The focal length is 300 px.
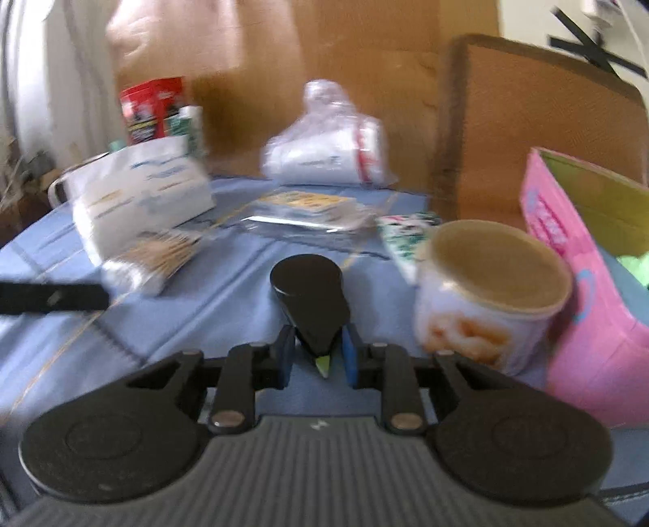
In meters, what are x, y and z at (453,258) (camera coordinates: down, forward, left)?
(0.000, 0.139, -0.067)

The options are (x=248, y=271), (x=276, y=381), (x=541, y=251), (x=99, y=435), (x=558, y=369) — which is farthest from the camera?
(x=248, y=271)

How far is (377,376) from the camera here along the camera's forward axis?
0.086 m

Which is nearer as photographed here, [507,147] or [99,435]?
[99,435]

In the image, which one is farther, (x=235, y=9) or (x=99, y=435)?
(x=235, y=9)

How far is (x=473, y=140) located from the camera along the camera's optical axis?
0.325 meters

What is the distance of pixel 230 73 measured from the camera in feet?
1.440

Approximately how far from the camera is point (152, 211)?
27.9 centimetres

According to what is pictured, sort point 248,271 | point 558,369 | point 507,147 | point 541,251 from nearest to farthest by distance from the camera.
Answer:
1. point 558,369
2. point 541,251
3. point 248,271
4. point 507,147

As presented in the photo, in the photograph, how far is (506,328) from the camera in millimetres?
112

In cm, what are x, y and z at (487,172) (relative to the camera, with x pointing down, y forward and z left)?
(-11.0, 33.0, -21.4)

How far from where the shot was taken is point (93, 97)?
1.784 feet

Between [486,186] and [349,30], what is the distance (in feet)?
0.957

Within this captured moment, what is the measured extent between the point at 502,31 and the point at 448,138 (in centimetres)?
19.3

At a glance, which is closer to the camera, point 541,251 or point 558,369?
point 558,369

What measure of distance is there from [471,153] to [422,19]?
8.03 inches

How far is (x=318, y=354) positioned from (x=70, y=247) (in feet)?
1.191

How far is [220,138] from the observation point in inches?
20.37

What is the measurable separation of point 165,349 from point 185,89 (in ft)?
1.556

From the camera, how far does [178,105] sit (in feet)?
1.403

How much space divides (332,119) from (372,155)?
0.073 m

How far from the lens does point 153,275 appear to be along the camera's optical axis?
204 millimetres

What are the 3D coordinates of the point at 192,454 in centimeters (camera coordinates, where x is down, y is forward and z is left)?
(3.6, 4.4, 2.4)
